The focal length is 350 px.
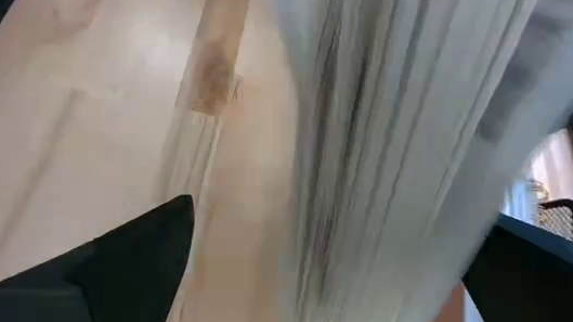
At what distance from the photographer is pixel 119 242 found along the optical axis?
7.4 centimetres

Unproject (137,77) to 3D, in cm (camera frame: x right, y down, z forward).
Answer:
(-13.7, -7.7, 32.5)

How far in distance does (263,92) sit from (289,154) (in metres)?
0.071

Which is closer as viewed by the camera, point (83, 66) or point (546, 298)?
point (546, 298)

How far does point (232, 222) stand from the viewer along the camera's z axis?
0.309 meters

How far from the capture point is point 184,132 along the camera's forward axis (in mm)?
323

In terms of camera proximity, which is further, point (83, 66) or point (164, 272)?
point (83, 66)

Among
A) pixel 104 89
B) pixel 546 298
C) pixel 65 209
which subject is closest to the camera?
pixel 546 298

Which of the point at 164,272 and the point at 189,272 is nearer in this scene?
the point at 164,272

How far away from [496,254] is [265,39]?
0.355 metres

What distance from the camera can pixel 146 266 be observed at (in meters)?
0.079

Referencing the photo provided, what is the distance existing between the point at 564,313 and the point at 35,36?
1.273 ft

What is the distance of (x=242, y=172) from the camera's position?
12.91 inches

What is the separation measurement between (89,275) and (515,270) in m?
0.085

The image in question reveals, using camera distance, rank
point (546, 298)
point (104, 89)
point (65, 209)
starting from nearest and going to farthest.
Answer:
1. point (546, 298)
2. point (65, 209)
3. point (104, 89)

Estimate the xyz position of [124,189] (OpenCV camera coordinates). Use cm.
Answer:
(-13.1, 2.3, 28.9)

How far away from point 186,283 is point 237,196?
8.2cm

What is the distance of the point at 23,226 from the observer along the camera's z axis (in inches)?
10.12

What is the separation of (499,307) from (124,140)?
0.294m

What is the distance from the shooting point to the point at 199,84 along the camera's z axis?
0.344 m

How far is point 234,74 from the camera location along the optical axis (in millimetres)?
362

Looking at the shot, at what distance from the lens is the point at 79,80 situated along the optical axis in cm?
30.7

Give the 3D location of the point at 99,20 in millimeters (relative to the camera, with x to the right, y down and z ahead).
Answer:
(-177, -133, 332)
